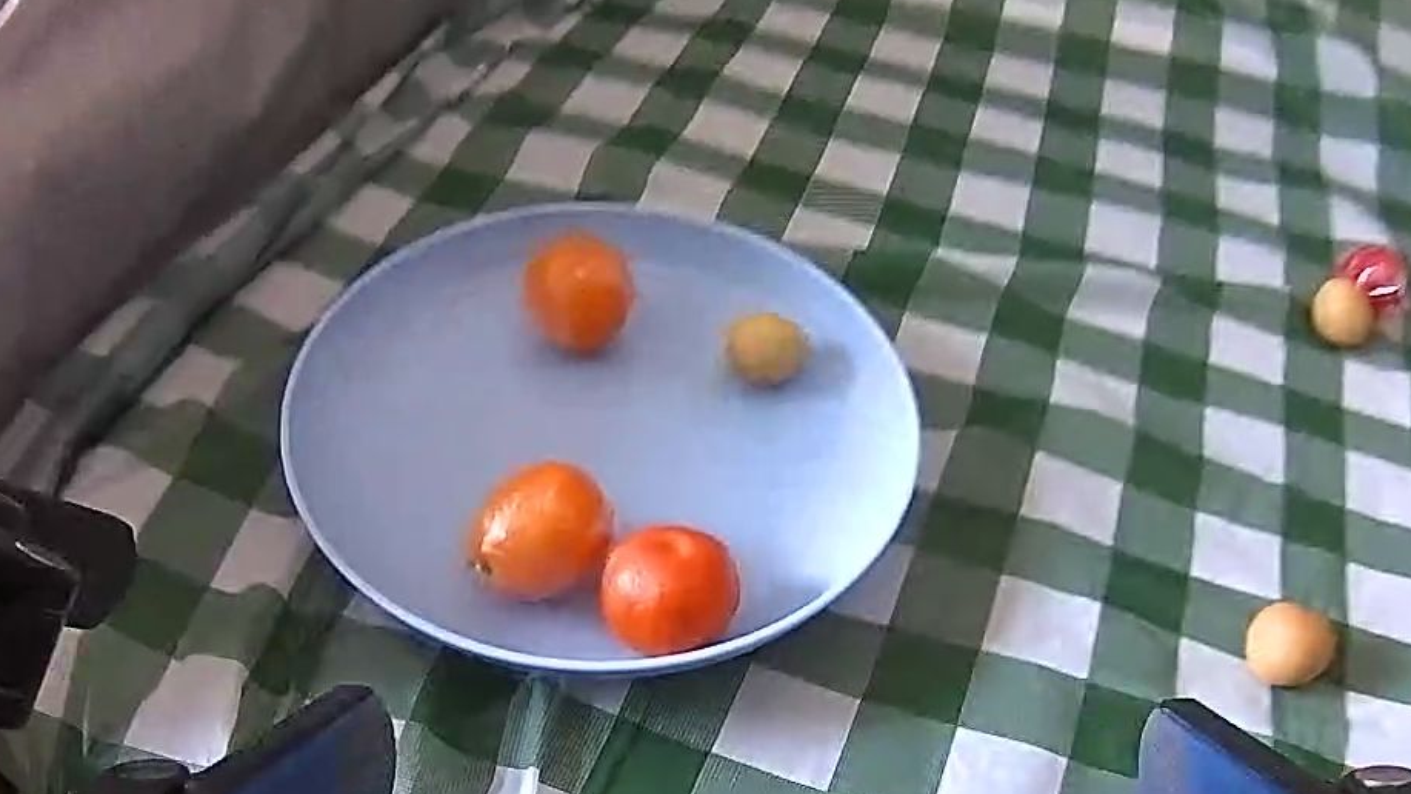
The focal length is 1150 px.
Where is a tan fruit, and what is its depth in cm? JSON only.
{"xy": [768, 348], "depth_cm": 37.5}
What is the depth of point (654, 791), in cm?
28.7
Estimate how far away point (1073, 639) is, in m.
0.332
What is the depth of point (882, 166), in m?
0.498
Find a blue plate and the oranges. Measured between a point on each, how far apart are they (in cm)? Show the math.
Blue plate: pixel (411, 386), depth ≈ 36.0 cm
Oranges: pixel (542, 528), depth ≈ 30.3 cm
Gap in the image plane ≈ 6.8 cm
Depth gap = 36.0 − 30.3 = 5.7 cm
Distance = √(gap in the image plane² + depth gap²) = √(6.8² + 5.7²) = 8.9 cm
